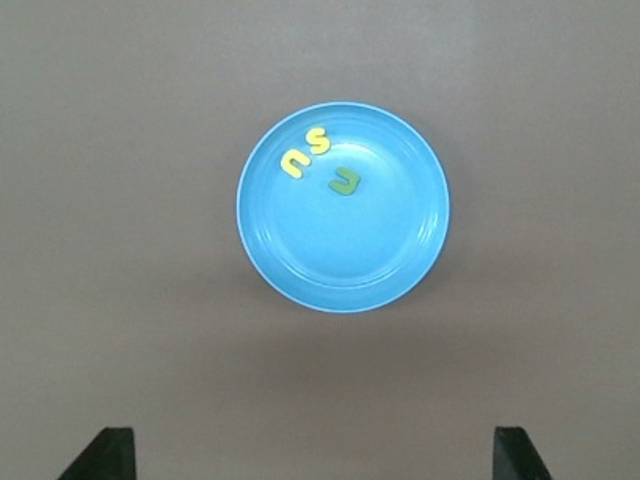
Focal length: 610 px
How far are the gripper fingertips from the blue plate seen at (344, 204)?
Options: 0.423 m | 0.077 m | 0.135 m | 0.239 m
0.423 m
